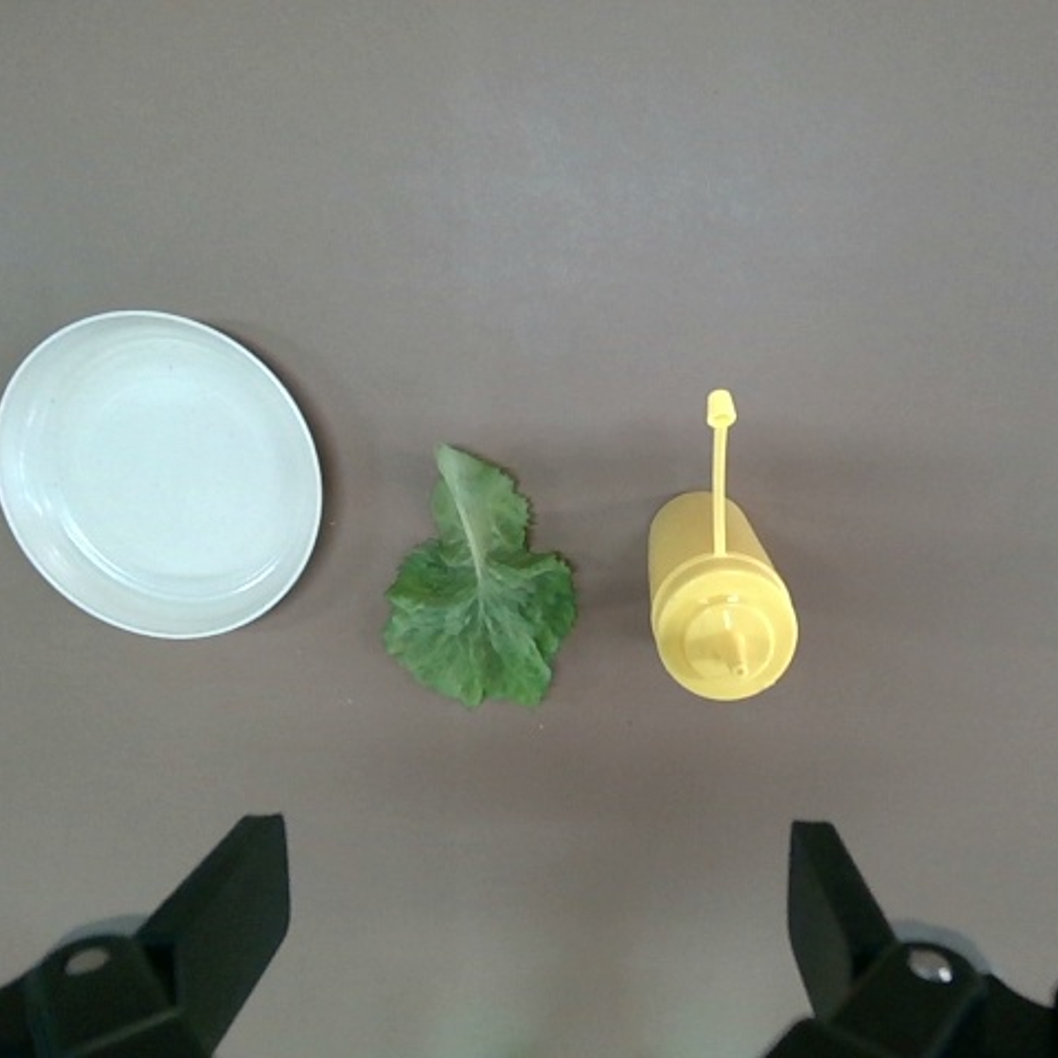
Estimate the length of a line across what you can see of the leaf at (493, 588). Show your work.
Physical span ≈ 11.2 cm
Endpoints: (406, 557), (574, 617)
Span in the image = sqrt((574 - 406)^2 + (617 - 557)^2) = 178 px
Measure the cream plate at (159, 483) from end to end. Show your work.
Physical span ≈ 20.0 cm
Endpoints: (34, 351), (280, 597)
Span in the image = sqrt((280 - 34)^2 + (597 - 351)^2) = 348 px
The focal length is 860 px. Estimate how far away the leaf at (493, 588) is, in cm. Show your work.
Depth = focal length * physical span / span in the image = 860 * 11.2 / 178 = 54.1 cm
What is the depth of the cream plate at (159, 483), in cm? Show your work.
Depth = focal length * physical span / span in the image = 860 * 20.0 / 348 = 49.4 cm
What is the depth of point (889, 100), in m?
0.463
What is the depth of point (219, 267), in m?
0.497
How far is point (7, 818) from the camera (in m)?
0.594
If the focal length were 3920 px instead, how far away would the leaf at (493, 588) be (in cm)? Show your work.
Depth = focal length * physical span / span in the image = 3920 * 11.2 / 178 = 246.7 cm
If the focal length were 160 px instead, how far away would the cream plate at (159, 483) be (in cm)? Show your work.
Depth = focal length * physical span / span in the image = 160 * 20.0 / 348 = 9.2 cm
